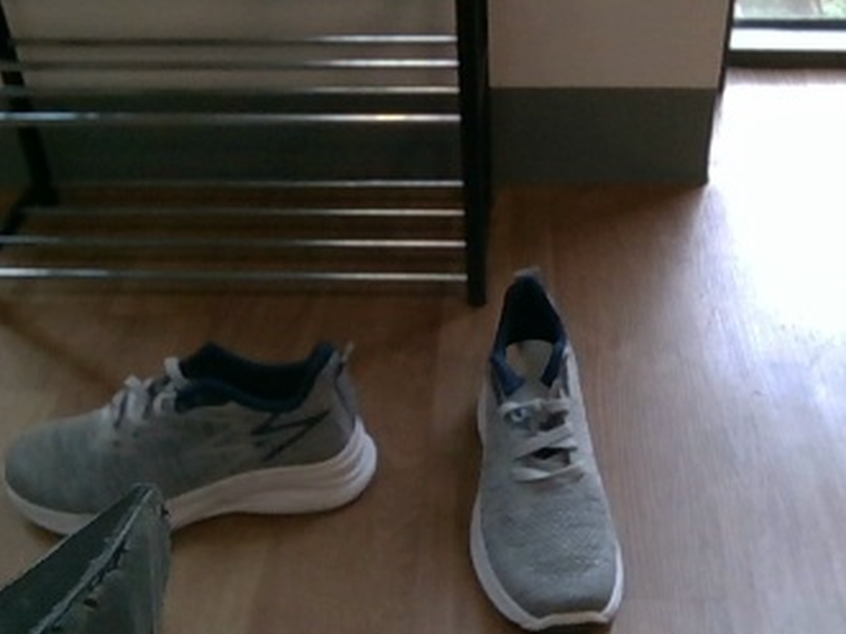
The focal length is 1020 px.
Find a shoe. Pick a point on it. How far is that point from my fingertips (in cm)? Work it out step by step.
Where the fingertips would meet: at (589, 524), depth ≈ 10.0 cm
Shoe: at (233, 435), depth ≈ 73.7 cm
Ahead = object depth − fingertip depth = 73.7 − 10.0 = 63.7 cm
Right of the fingertips ≈ -20.7 cm
Down from the fingertips ≈ 7.9 cm
Straight-line distance = √(ahead² + right² + down²) = √(63.7² + (-20.7)² + 7.9²) = 67.4 cm
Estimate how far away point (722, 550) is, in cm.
74.3
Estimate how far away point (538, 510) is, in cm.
73.0
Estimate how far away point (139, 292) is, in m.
1.015
